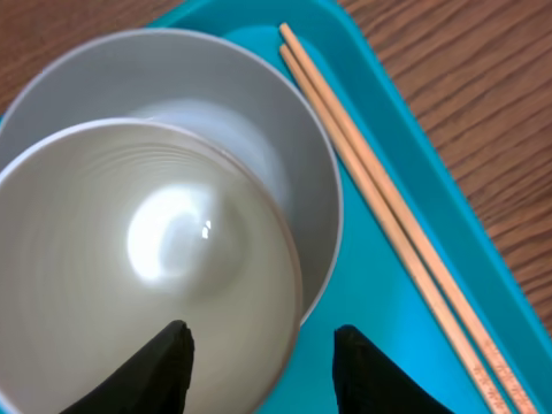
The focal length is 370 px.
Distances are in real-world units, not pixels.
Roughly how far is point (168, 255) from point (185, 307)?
22 millimetres

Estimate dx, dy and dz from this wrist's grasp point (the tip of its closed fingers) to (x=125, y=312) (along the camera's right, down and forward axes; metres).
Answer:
(-0.049, 0.003, 0.035)

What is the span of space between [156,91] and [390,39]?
11.2 centimetres

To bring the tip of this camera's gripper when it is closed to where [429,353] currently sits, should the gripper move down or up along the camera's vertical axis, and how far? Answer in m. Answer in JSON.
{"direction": "down", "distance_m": 0.036}

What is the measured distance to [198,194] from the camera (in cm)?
14.9

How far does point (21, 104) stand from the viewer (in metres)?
0.120

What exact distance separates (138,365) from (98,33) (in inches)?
6.41

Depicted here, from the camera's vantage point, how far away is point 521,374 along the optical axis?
0.180 m

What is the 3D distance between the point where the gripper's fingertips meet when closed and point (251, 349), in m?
0.008

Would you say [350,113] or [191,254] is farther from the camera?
[350,113]

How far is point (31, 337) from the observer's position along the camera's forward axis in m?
0.092

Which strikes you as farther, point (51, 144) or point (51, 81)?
point (51, 81)

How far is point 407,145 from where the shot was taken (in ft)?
0.543

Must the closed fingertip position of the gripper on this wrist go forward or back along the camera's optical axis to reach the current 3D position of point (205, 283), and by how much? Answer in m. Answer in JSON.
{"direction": "forward", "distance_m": 0.052}

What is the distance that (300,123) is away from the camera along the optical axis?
131 mm

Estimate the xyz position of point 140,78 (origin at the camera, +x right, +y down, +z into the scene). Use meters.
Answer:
(-0.052, -0.049, 0.141)

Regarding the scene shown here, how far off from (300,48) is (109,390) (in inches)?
6.04

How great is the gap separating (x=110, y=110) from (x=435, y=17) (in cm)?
15.5

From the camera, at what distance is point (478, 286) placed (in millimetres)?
174

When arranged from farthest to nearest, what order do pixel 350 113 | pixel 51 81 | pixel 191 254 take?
1. pixel 350 113
2. pixel 191 254
3. pixel 51 81

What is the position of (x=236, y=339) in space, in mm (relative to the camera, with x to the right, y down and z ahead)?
(-12, 40, 111)

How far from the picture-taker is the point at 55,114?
0.431ft

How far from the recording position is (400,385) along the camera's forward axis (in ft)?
0.208

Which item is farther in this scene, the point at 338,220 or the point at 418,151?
the point at 418,151

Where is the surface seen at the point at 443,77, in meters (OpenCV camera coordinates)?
(0.080, -0.062, 0.181)

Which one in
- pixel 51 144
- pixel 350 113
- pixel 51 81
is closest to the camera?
pixel 51 144

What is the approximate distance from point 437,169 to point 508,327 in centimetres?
8.2
